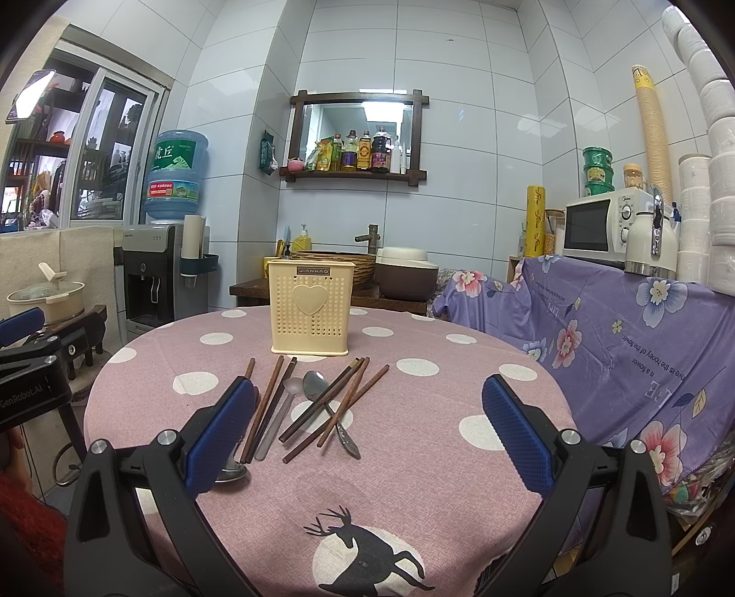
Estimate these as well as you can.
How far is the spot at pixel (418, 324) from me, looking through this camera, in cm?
69.6 centimetres

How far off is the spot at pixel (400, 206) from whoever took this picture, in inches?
54.9 inches

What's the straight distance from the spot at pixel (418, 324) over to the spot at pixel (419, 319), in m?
0.062 metres

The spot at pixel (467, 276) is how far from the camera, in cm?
99.1 centimetres

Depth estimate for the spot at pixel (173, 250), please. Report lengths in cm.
86.9 centimetres

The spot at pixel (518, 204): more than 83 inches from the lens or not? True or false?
False

